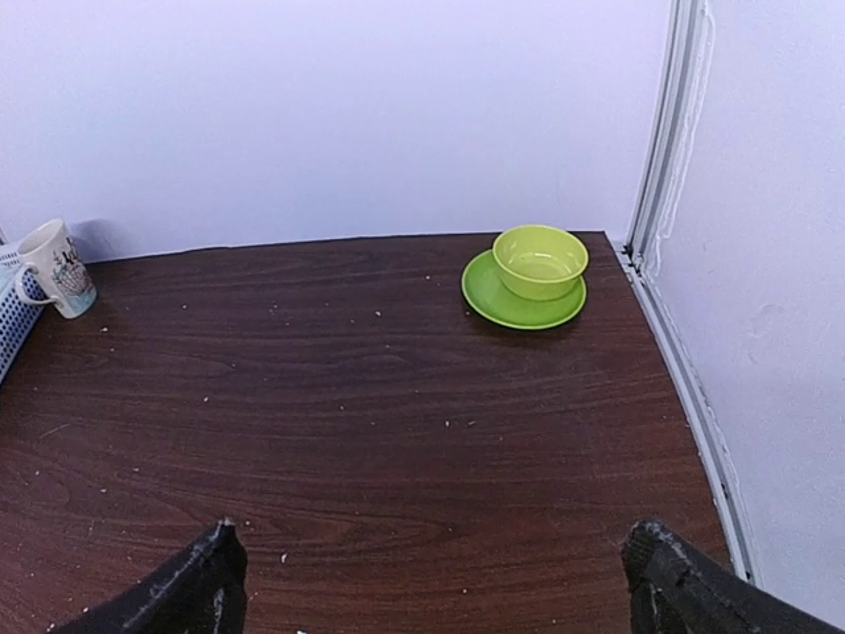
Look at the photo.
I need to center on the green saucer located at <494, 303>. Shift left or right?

right

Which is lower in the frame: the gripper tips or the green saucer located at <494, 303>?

the gripper tips

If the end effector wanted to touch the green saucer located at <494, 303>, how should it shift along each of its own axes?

right 2.9 inches, then down 4.4 inches, then forward 16.7 inches

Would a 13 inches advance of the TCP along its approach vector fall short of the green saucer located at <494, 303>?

yes

